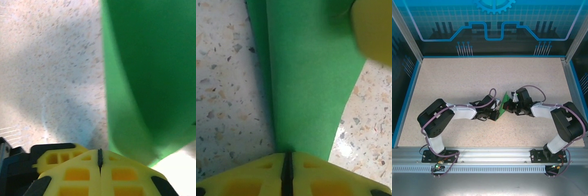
### How much farther forward along the tool axis is the sheet near x=313, y=55 than the fingertips?
2.2 cm.

### Which way in the onboard image, up or down, gets the tool pointing at the sheet near x=313, y=55?
Up.

### Operator question: is the sheet near x=313, y=55 on the right of the gripper?
Yes.

